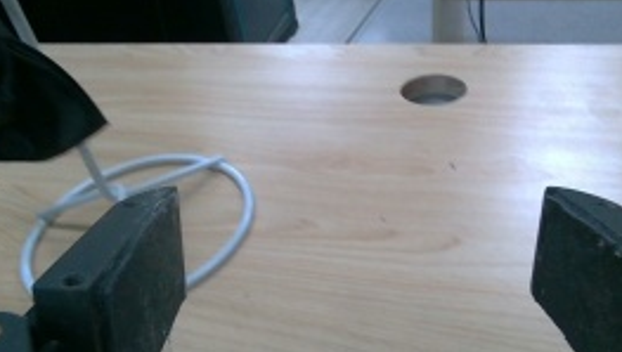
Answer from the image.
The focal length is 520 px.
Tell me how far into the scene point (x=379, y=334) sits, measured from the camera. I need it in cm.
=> 22.4 cm
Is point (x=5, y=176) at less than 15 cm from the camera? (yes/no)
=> no
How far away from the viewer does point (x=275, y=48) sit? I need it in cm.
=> 49.9 cm
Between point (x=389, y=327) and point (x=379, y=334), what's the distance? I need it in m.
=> 0.006 m
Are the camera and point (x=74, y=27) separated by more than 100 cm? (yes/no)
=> yes
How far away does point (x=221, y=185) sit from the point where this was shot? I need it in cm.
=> 33.0 cm
